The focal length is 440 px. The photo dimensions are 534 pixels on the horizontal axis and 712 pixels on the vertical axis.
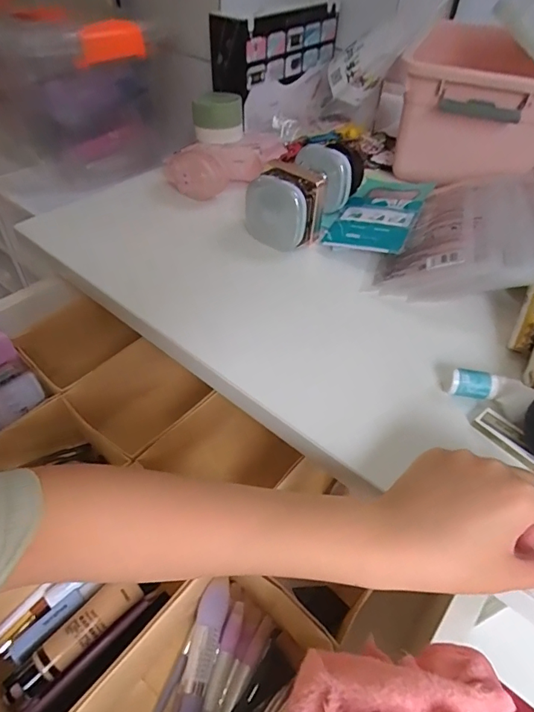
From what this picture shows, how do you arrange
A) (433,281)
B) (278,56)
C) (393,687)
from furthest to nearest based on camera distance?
(278,56)
(433,281)
(393,687)

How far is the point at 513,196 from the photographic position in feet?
1.56

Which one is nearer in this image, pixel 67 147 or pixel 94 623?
pixel 94 623

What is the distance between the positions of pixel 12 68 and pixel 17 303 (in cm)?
30.7

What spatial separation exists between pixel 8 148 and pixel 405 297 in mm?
733

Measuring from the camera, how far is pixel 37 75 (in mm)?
547

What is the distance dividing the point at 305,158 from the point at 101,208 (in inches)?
10.68

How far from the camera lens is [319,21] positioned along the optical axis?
2.072ft

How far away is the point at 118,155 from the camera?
26.29 inches

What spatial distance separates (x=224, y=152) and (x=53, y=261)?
10.12 inches

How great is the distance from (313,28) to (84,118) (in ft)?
1.16

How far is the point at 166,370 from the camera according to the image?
0.57 meters

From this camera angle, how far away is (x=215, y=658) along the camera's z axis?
13.60 inches

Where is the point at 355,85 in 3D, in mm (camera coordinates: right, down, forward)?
(111, -339, 551)

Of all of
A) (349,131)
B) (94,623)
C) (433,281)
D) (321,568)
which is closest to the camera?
(321,568)

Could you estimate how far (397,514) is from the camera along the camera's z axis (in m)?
0.24

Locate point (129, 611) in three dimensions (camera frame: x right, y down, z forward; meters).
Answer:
(-0.114, 0.213, 0.366)

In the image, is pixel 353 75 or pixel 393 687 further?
pixel 353 75

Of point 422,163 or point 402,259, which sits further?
point 422,163

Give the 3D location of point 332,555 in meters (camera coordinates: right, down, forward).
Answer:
(0.036, 0.108, 0.239)

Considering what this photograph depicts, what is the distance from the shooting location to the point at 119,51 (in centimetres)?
55.7

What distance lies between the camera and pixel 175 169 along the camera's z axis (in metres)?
0.57

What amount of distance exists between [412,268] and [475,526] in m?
0.27
